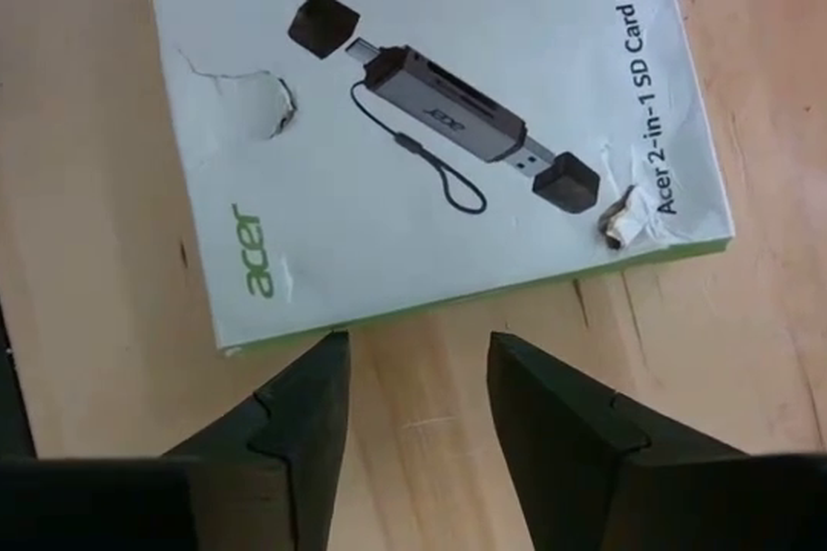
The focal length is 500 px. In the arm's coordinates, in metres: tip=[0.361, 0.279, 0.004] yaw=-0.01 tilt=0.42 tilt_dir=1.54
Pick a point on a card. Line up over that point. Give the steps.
Card: at (428, 153)
Spot straight below the gripper: (421, 354)
Gap right in the image ~ 0.000 m
Gap up in the image ~ 0.045 m
Image right, in the arm's axes = (cos(yaw), sin(yaw)) = (cos(-0.01), sin(-0.01)) = (1.000, -0.010)
Image up, in the arm's axes = (-sin(yaw), cos(yaw)) = (0.010, 1.000)
Move = gap right * image right + gap up * image up = 0.000 * (1.000, -0.010) + 0.045 * (0.010, 1.000) = (0.000, 0.045) m
New position = tip + move = (0.361, 0.279) + (0.000, 0.045) = (0.361, 0.324) m
Length of the move = sqrt(0.000**2 + 0.045**2) = 0.045 m
Lined up to begin with (within 0.02 m)? 0.045 >= 0.02, so no
